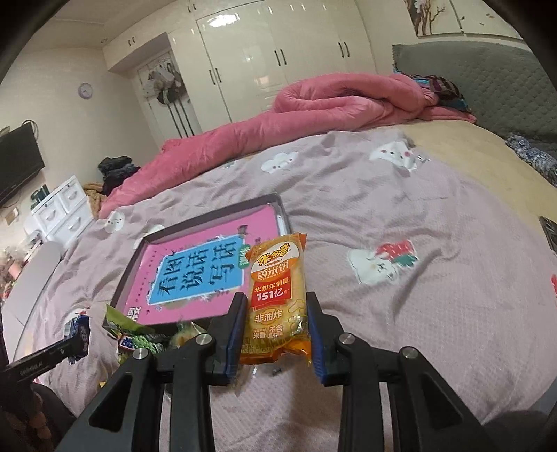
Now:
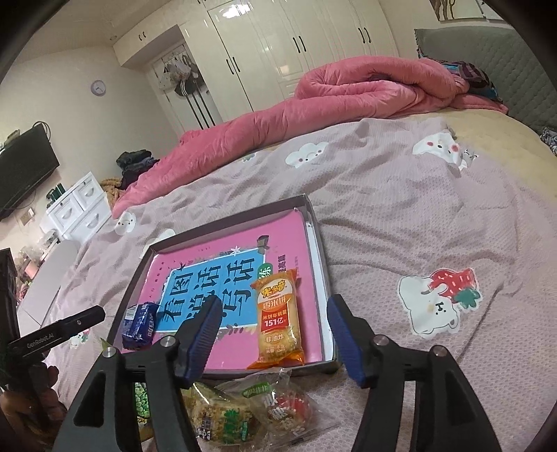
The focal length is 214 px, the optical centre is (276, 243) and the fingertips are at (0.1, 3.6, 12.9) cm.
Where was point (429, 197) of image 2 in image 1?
[376, 191]
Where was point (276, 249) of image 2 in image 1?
[253, 234]
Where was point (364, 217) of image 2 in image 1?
[322, 208]
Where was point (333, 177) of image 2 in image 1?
[300, 179]
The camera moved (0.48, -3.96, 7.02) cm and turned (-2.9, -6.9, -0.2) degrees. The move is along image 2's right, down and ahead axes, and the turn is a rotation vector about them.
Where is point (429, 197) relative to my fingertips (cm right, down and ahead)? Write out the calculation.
Same point in image 1: (376, 191)
Lens distortion: too large to triangulate
Depth ≈ 21.9 cm
Right of the camera ≈ 19.7 cm
Down from the camera ≈ -5.9 cm
Offset = (right, down, depth) - fingertips = (19.7, -5.9, 21.9) - (0.1, 3.6, 12.9) = (19.6, -9.5, 9.0) cm
Between the fingers? no
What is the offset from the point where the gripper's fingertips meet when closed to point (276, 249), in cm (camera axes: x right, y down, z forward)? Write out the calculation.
Same point in image 1: (253, 234)
Lens distortion: small
Corrected for the turn = (253, 234) rotated by (2.9, 6.9, 0.2) degrees = (279, 223)
Shift in y = 223 - 249 = -26 px
Pixels from centre = 223 - 243 = -20 px
Depth = (focal length * move down - pixels from centre * move ahead) / shift = (214 * (-3.96) - (-20) * 7.02) / (-26) = (-847.44 - (-140.4)) / (-26) = -707.04 / (-26) = 27.2 cm
Right of the camera = (x - centre x) * depth / focal length = (276 - 276) * 27.2 / 214 = 0.0 cm
Down from the camera = (y - centre y) * depth / focal length = (249 - 243) * 27.2 / 214 = 0.8 cm
Offset = (right, down, depth) - fingertips = (0.0, 0.8, 27.2) - (0.1, 3.6, 12.9) = (-0.1, -2.8, 14.3) cm
Between the fingers? no
